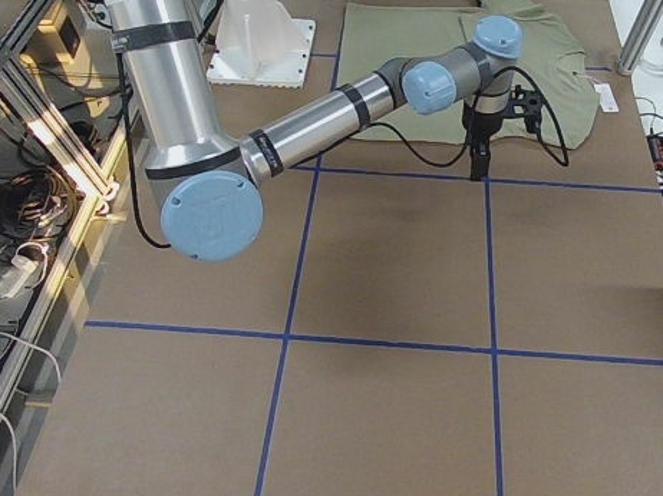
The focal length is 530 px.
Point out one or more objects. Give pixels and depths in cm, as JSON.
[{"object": "white power strip", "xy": [19, 268], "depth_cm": 185.2}, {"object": "white paper hang tag", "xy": [607, 99], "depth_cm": 138.7}]
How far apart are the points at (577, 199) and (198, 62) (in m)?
0.890
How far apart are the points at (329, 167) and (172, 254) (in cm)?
39.3
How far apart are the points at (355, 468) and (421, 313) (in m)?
0.298
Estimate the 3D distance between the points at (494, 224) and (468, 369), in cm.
32.6
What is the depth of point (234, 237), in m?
0.645
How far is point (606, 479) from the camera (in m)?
0.879
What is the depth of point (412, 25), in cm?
155.4
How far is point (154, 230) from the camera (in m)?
1.153
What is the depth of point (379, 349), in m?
1.005
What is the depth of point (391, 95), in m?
0.877
